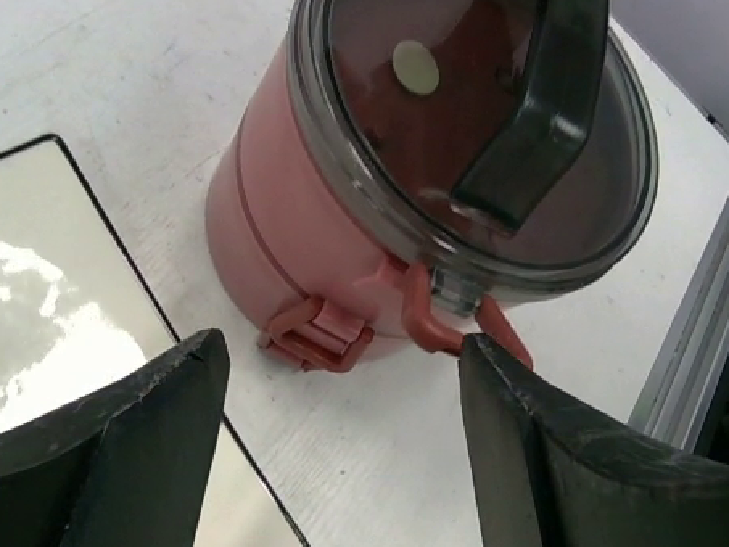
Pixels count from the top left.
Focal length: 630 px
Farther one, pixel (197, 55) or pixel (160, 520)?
Pixel (197, 55).
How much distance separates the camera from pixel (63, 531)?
72 millimetres.
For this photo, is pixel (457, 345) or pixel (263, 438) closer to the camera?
Pixel (457, 345).
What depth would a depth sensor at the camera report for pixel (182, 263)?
305 millimetres.
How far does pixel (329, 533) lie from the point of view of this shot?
298 millimetres.
